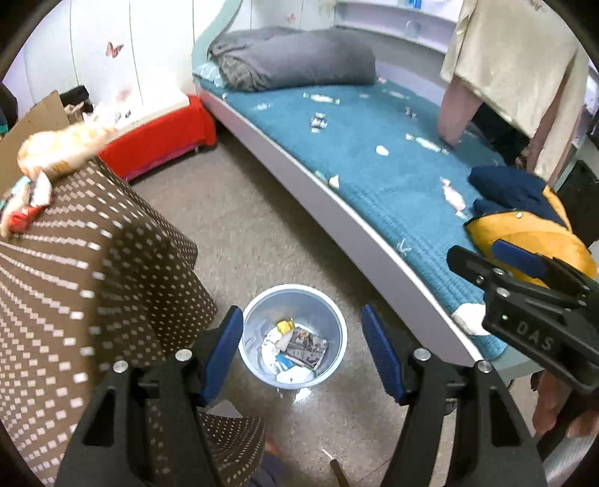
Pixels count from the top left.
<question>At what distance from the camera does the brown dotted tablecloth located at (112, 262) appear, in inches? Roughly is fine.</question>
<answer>I'd say 4 in.</answer>
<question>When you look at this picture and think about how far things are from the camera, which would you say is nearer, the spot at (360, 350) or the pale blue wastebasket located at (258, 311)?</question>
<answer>Should be the pale blue wastebasket located at (258, 311).</answer>
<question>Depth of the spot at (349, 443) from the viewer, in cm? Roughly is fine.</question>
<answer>52 cm or so.</answer>
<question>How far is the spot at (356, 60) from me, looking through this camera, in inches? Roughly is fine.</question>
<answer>The spot at (356, 60) sits about 36 in away.</answer>
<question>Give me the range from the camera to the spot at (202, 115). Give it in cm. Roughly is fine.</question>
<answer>The depth is 106 cm.</answer>
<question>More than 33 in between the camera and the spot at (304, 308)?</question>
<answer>no</answer>
